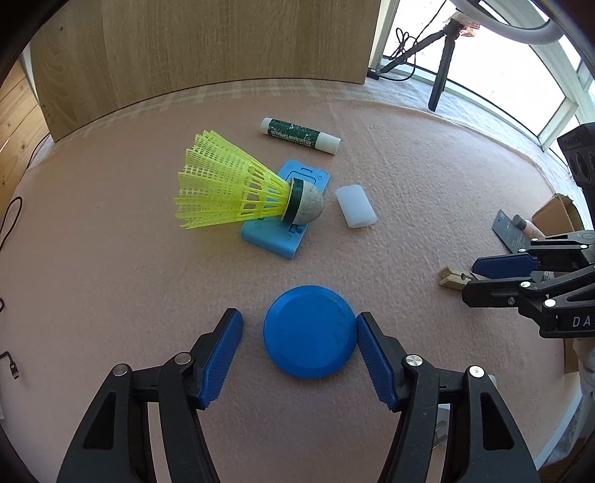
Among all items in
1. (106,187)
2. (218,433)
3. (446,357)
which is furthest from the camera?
(106,187)

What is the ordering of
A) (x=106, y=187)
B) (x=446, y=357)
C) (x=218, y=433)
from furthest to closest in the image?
(x=106, y=187), (x=446, y=357), (x=218, y=433)

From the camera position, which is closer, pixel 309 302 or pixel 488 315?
pixel 309 302

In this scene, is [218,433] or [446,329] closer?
[218,433]

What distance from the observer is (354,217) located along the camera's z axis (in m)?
0.160

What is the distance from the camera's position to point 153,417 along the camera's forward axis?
9.6cm

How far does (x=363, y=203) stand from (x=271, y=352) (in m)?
0.119

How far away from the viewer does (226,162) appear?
0.114 meters

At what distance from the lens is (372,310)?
0.468 feet

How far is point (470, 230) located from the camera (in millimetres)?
183

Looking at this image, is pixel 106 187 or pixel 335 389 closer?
pixel 335 389

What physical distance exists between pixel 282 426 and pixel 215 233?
135 millimetres

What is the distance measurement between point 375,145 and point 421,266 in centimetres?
13.6

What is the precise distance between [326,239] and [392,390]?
0.114 m

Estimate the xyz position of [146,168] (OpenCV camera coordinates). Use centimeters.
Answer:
(-14.9, -8.2, 17.7)

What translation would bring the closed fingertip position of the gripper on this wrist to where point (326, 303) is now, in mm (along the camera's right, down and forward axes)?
(15, -8, -11)

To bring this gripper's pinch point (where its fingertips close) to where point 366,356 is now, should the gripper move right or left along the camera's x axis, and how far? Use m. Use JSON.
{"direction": "right", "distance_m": 0.033}

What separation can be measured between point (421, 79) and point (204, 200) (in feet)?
1.846

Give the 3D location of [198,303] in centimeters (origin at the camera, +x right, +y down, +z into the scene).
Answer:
(-6.4, 3.2, 13.4)

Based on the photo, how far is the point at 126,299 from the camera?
0.128 metres

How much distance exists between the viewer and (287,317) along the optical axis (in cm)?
11.7

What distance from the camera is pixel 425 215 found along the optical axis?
18.1 centimetres

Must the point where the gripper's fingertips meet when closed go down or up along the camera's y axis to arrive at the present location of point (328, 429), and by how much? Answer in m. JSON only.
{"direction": "down", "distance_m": 0.072}

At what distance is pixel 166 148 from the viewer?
0.624 feet

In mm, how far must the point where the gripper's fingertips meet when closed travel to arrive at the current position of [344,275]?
41

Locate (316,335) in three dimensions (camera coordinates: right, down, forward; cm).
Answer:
(0.9, 4.3, 11.5)

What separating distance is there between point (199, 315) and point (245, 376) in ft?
0.154
